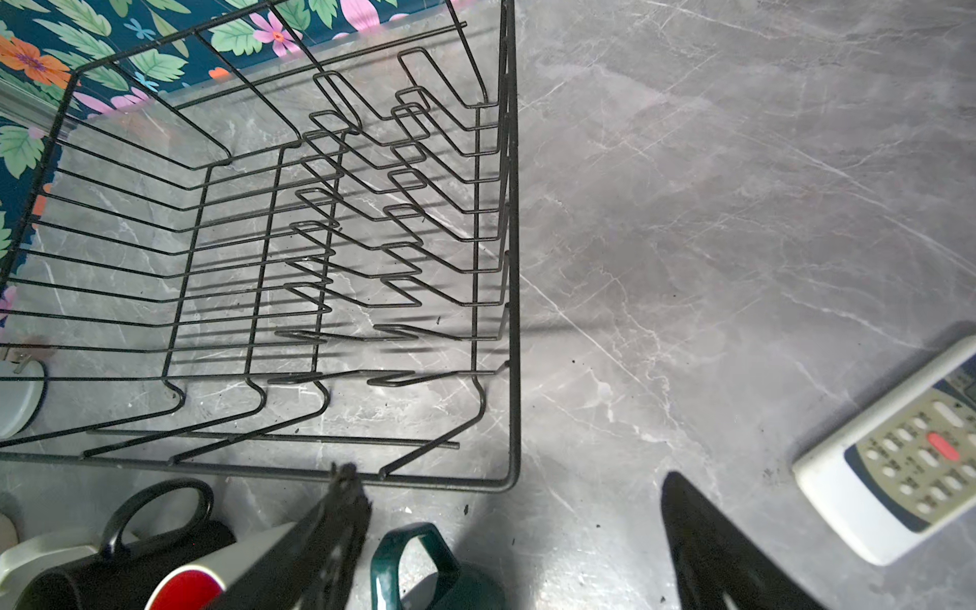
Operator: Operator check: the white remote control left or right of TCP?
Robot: right
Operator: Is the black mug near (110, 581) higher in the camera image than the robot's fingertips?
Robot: no
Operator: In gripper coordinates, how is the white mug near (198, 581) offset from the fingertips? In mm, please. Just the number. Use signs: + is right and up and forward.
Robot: [-213, -183, +67]
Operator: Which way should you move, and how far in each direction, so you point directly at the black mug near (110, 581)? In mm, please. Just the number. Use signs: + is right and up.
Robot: [-275, -184]
